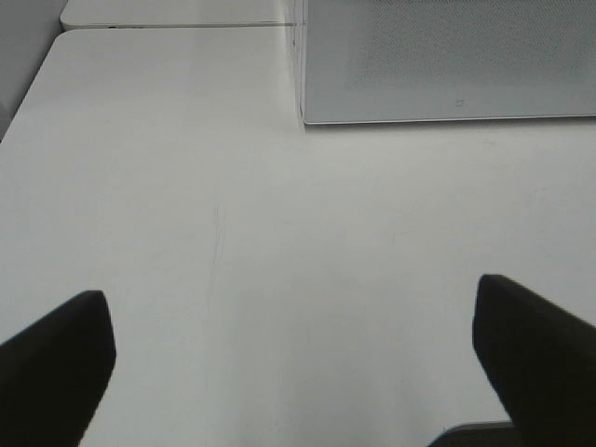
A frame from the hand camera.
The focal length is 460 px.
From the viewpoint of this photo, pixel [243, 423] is 0.34 meters away.
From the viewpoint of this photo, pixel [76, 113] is 0.57 meters away.
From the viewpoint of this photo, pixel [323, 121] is 0.53 meters away.
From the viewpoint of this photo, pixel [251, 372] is 0.36 meters away.
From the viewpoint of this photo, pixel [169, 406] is 0.34 meters away.
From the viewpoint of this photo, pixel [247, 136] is 0.54 meters away.
